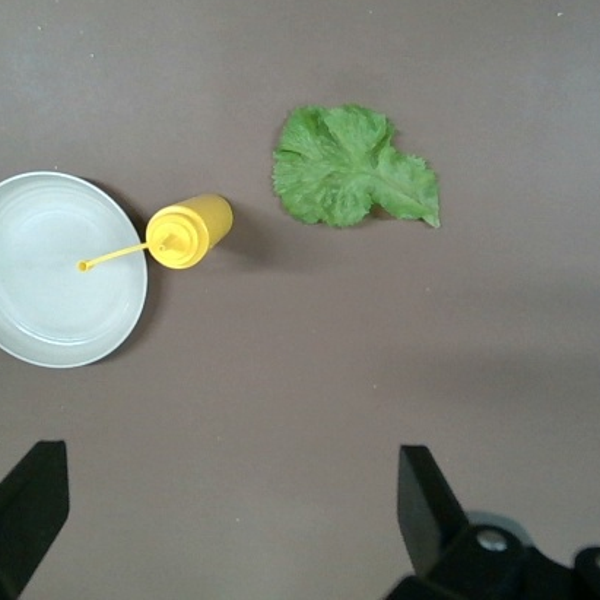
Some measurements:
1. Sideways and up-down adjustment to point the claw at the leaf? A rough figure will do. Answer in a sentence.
Move the gripper 73 millimetres to the right and 101 millimetres up.
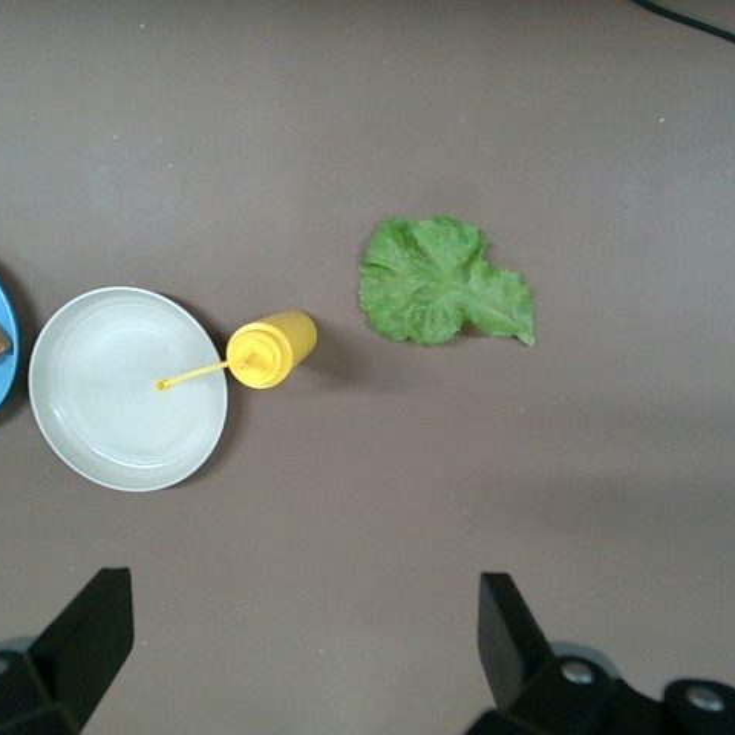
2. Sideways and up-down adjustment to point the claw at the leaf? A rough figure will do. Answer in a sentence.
Move the gripper 84 millimetres to the right and 94 millimetres up.
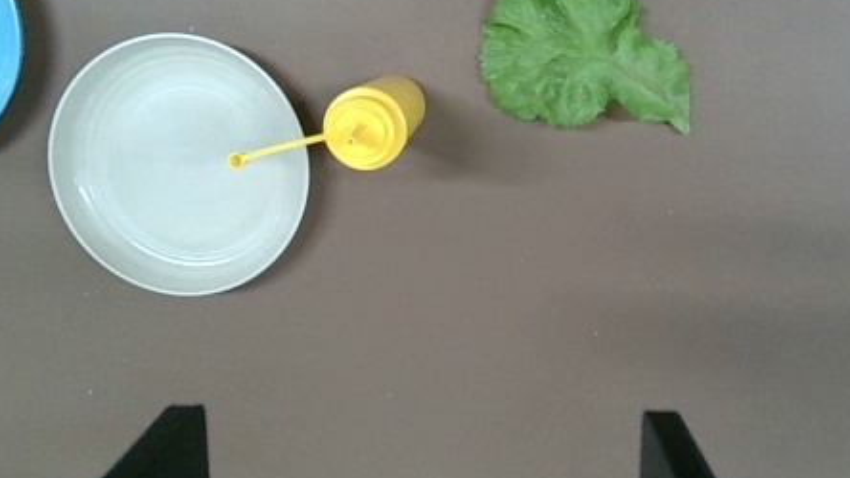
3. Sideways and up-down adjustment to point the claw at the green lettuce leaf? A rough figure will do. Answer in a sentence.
Move the gripper 77 millimetres to the right and 95 millimetres up.
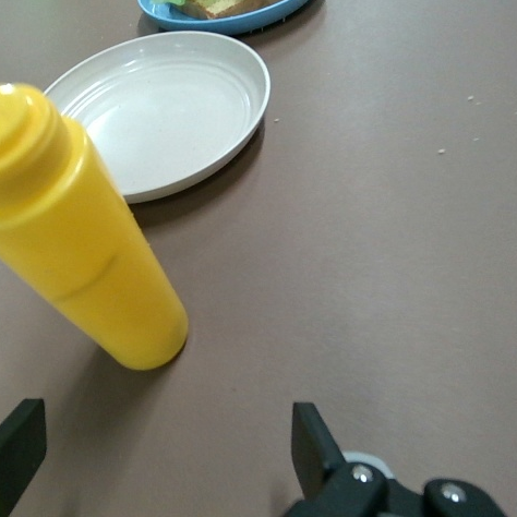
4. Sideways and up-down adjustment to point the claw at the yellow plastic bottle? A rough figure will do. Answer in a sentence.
Move the gripper 35 millimetres to the left and 87 millimetres up.
